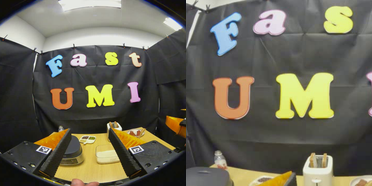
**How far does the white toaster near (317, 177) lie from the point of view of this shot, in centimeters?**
~59.0 cm

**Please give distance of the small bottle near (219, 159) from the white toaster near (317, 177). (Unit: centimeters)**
~51.7 cm

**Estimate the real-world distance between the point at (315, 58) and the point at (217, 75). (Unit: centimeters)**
~68.5 cm

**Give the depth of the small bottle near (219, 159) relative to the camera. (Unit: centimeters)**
~79.9 cm

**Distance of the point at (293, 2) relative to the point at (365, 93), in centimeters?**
~93.3 cm

